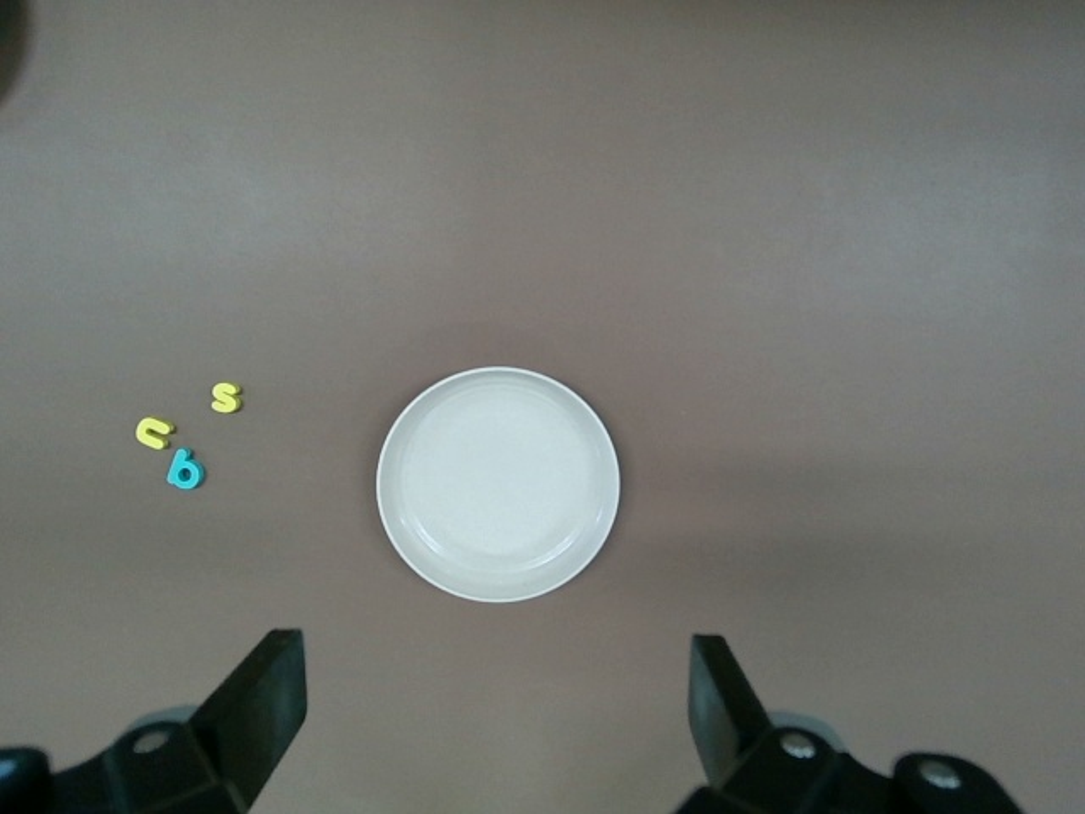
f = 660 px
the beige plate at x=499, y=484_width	20.0 centimetres
